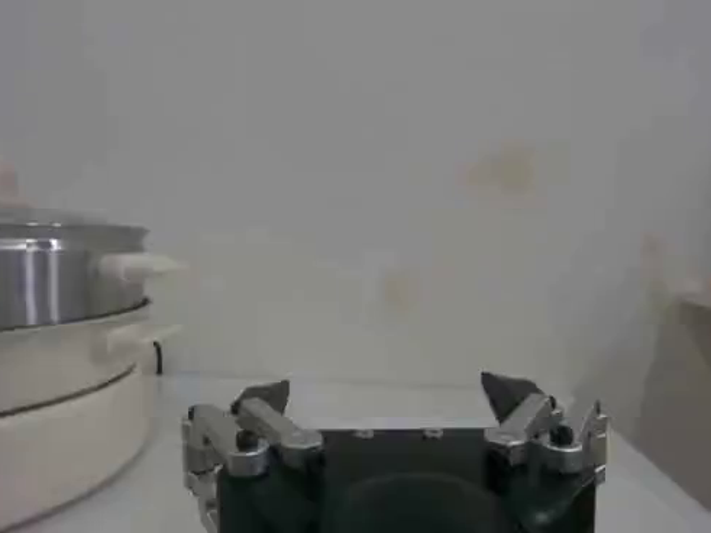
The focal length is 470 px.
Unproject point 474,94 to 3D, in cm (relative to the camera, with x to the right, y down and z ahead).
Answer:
(16.5, -23.8, 65.6)

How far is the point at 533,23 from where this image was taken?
64.1 cm

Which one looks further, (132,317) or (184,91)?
(184,91)

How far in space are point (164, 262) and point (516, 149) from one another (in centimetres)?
48.6

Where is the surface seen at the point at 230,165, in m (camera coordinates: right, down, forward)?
(-0.181, -0.146, 0.694)

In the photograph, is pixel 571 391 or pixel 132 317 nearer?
pixel 132 317

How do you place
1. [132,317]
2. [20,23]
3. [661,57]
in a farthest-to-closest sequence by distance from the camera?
[20,23], [661,57], [132,317]

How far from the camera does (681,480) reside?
2.202ft

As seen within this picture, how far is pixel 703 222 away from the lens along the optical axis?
64.4 centimetres

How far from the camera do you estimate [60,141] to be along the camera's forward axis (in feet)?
2.34

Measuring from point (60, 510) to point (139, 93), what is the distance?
558mm

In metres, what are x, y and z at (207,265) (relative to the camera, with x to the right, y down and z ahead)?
(-0.221, -0.001, 0.713)

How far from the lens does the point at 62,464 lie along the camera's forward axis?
0.36 m

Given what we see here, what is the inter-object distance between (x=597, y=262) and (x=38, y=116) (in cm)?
84.9

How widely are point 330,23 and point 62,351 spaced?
0.54m

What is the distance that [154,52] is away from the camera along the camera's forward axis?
68.8cm

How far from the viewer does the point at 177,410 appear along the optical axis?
581mm

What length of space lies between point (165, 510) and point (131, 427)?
93 millimetres

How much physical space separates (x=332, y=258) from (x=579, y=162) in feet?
1.23

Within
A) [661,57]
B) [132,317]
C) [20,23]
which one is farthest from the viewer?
[20,23]

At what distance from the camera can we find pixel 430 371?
697mm

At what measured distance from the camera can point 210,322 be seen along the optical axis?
2.365ft
